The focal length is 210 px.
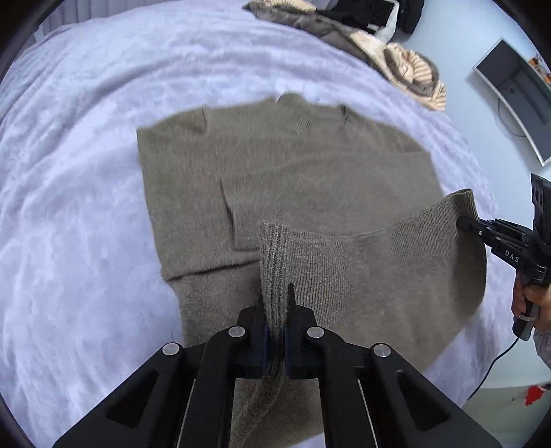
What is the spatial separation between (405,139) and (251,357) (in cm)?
41.9

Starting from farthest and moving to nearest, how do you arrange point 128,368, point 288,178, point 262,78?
1. point 262,78
2. point 288,178
3. point 128,368

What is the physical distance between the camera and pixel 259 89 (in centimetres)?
27.2

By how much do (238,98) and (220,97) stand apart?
0.026m

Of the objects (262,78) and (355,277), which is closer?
(355,277)

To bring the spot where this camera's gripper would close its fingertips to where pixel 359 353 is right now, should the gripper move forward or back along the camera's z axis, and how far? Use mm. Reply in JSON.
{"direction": "back", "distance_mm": 62}

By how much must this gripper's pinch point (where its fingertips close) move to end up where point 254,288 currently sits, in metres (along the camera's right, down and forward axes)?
(-0.018, 0.009, 0.038)

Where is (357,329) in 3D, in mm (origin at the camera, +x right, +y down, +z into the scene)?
(72, 85, 168)

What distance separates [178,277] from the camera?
159 millimetres

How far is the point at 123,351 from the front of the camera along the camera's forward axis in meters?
0.130

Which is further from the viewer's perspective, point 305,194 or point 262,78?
point 262,78

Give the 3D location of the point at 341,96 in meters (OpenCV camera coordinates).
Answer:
(0.114, -0.244, 0.306)

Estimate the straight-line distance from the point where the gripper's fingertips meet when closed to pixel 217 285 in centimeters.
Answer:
5.8

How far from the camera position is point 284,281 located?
0.123 metres

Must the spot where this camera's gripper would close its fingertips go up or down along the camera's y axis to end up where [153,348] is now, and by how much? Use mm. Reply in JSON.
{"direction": "down", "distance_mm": 63}

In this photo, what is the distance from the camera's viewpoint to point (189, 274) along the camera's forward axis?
0.161m

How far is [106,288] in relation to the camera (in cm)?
14.6

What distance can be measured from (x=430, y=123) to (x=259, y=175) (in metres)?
0.517

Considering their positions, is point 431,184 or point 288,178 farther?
point 431,184

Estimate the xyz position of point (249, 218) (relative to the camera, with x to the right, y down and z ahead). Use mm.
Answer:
(-24, -15, 186)

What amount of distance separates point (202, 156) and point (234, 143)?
38mm

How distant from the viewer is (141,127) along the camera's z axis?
20.4cm

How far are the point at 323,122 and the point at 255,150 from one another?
0.417ft

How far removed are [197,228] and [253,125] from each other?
0.473 ft

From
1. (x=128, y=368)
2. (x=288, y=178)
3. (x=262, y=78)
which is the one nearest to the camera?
(x=128, y=368)

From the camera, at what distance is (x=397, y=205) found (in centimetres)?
25.2

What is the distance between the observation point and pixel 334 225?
0.206 m
